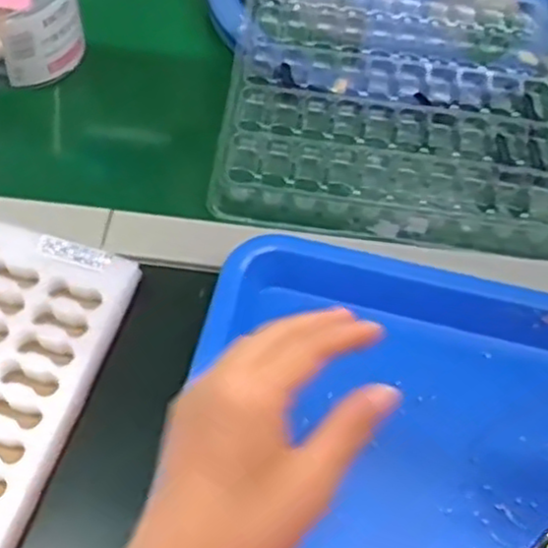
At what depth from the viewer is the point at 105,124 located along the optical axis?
0.879 m

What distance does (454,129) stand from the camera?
0.565 metres

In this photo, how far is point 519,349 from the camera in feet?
1.561

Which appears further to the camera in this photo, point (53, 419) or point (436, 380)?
point (436, 380)

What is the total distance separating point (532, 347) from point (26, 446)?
1.013 ft

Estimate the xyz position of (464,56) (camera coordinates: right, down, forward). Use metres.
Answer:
(0.157, -0.179, 0.608)

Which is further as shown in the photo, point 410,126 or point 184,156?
point 184,156

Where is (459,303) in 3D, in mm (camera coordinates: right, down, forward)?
(117, 18, 476)

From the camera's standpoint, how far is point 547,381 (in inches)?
18.58

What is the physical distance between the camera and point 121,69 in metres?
0.820

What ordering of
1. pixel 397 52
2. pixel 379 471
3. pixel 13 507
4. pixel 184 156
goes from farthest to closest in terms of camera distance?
pixel 184 156 > pixel 397 52 > pixel 379 471 > pixel 13 507

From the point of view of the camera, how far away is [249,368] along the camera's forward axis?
0.976 ft

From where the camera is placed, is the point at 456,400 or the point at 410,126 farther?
the point at 410,126

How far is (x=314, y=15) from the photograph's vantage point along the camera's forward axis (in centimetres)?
62.5

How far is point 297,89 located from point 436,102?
4.26 inches

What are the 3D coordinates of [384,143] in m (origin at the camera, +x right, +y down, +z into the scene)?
(0.082, -0.099, 0.555)

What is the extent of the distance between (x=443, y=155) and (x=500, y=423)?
204 mm

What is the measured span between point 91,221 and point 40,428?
6.45 inches

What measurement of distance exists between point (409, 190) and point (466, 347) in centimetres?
12.2

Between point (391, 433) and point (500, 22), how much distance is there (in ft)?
1.258

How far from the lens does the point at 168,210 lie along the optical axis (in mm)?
983

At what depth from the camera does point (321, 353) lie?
0.318 metres

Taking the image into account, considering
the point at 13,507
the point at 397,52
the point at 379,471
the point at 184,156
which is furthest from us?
the point at 184,156
